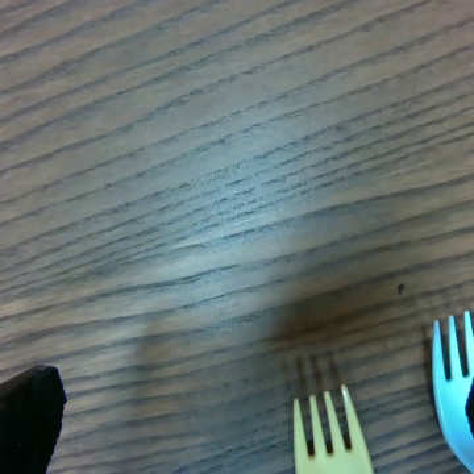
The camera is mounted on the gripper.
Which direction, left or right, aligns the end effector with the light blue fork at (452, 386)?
right
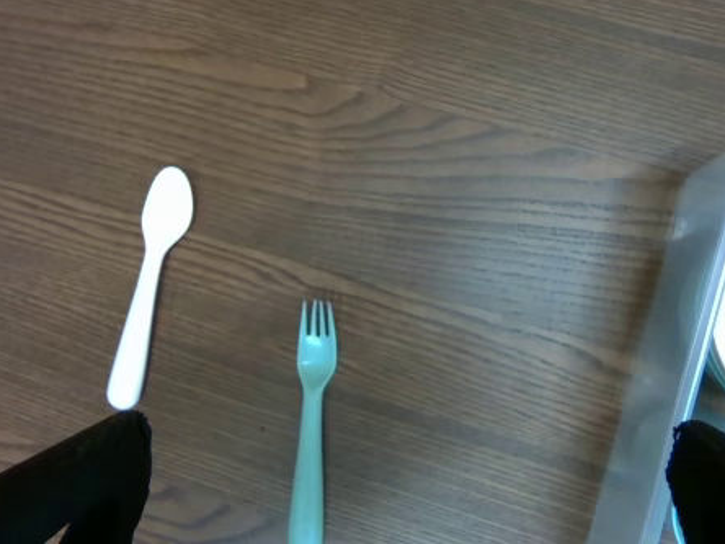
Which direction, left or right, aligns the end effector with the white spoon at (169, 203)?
left
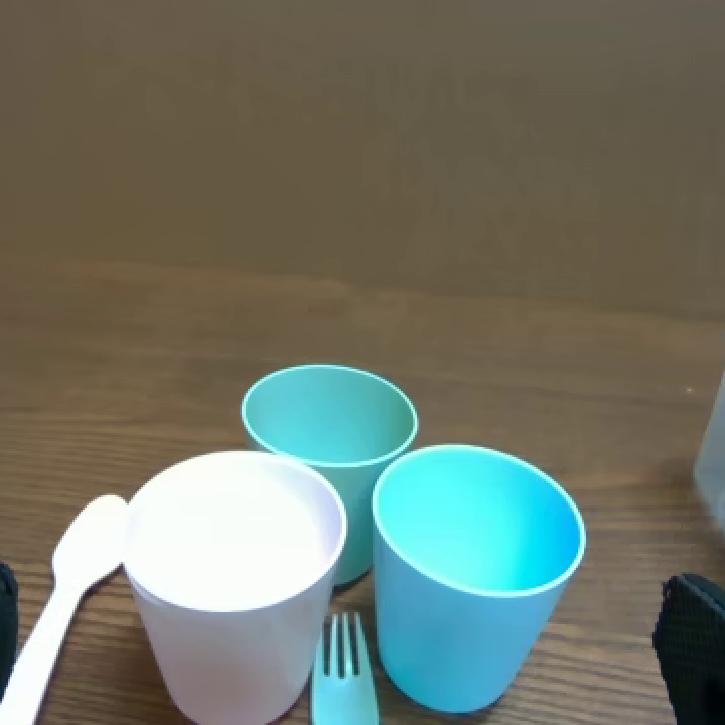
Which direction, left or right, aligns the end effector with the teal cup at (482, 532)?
right
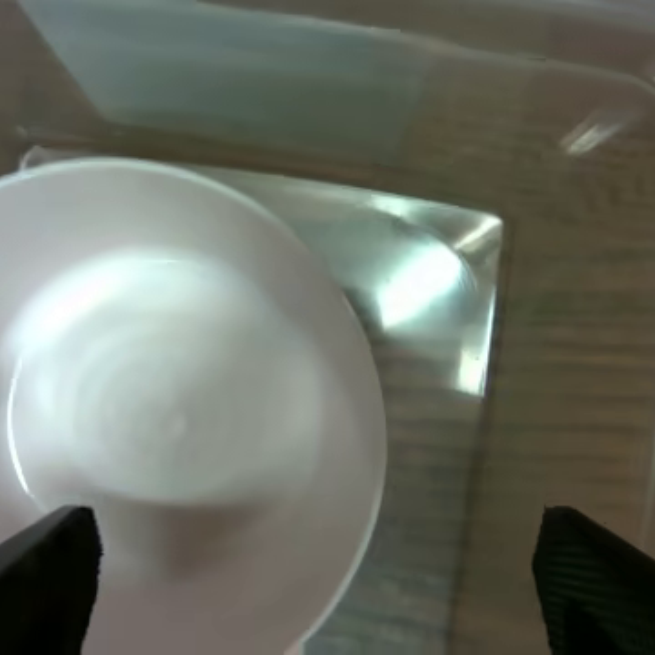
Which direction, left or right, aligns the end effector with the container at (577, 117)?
right
